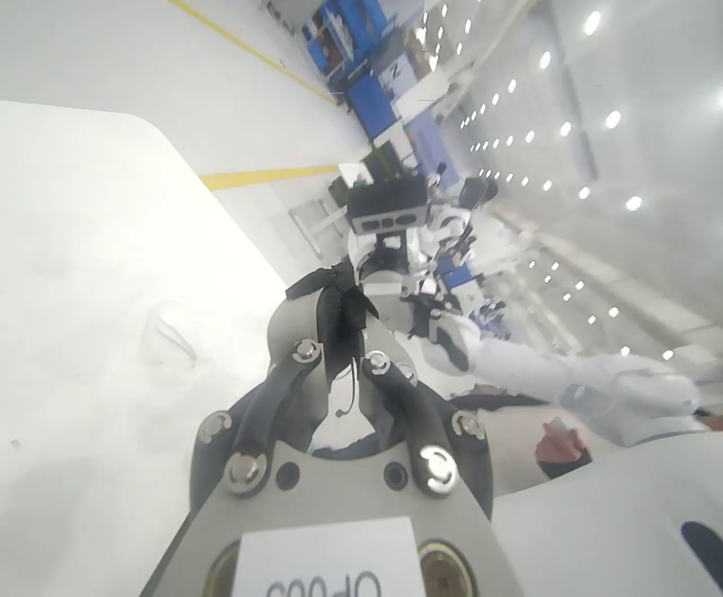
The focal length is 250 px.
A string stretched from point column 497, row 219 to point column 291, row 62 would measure 18.7 feet.
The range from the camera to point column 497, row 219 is 21.5 feet.
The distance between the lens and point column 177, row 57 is 5.8 feet.
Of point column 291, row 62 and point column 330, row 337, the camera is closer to point column 330, row 337.
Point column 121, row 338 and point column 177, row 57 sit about 7.9 feet from each other.
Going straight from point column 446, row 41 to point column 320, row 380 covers 26.0 feet.
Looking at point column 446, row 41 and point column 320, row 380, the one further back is point column 446, row 41.
